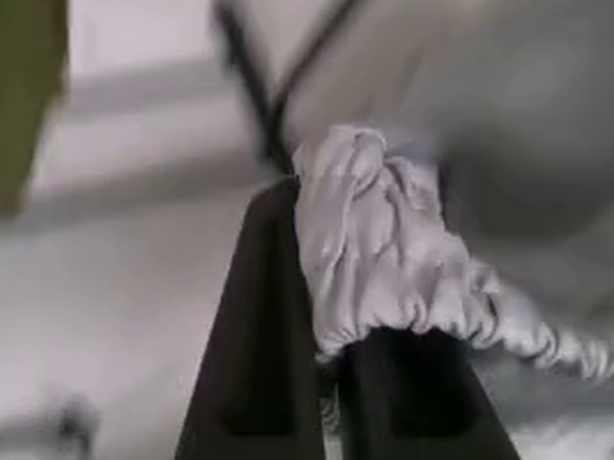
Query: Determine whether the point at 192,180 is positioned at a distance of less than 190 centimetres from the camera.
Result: yes
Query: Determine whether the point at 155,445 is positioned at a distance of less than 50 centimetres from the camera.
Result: no
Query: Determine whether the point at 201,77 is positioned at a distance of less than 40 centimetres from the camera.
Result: no
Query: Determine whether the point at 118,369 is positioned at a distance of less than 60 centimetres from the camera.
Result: no
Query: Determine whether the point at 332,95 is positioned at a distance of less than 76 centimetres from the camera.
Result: no
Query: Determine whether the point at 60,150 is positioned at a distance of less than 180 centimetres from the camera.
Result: yes
